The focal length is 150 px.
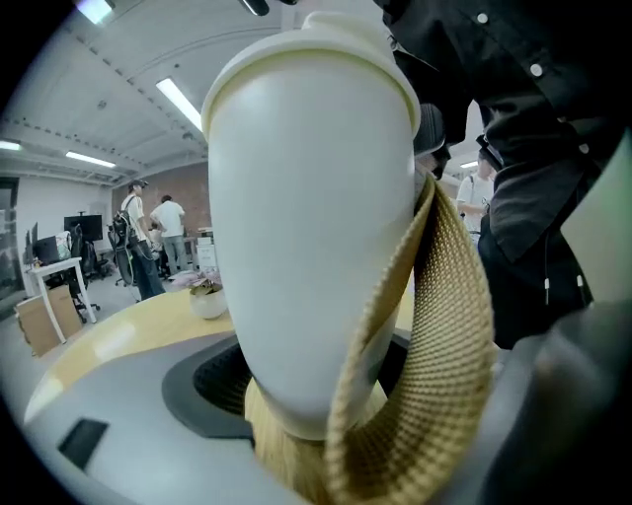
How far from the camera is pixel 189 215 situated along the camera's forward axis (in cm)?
290.8

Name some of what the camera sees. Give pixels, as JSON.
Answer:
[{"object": "bottle", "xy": [307, 228]}, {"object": "strap", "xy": [444, 366]}]

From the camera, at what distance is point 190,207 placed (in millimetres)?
2884

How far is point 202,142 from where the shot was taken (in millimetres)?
2447

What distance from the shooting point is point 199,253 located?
259.2 cm
